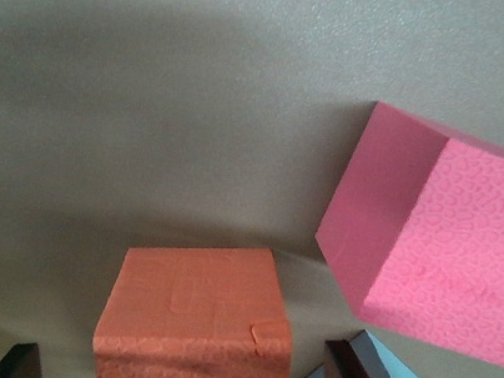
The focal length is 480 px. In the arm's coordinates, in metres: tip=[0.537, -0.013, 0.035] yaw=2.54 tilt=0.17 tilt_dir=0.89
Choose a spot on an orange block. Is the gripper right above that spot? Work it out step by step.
Orange block: at (191, 359)
Where the gripper would land: (183, 349)
Offset right in the picture ≈ 0.004 m
Offset up in the picture ≈ 0.019 m (measured in the arm's xy plane; from this camera angle, the point appears below the landing spot)
Picture right, in the arm's axes = (cos(yaw), sin(yaw)) = (cos(2.54), sin(2.54)) = (-0.824, 0.566)
Picture up, in the arm's axes = (-sin(yaw), cos(yaw)) = (-0.566, -0.824)
Move = offset right × picture right + offset up × picture up = 0.004 × (-0.824, 0.566) + 0.019 × (-0.566, -0.824) = (-0.014, -0.013) m
Goal = tip + move = (0.537, -0.013) + (-0.014, -0.013) = (0.523, -0.026) m
Distance to move = √((-0.014)² + (-0.013)²) = 0.019 m
Lined up (within 0.02 m)? 0.019 < 0.02, so yes
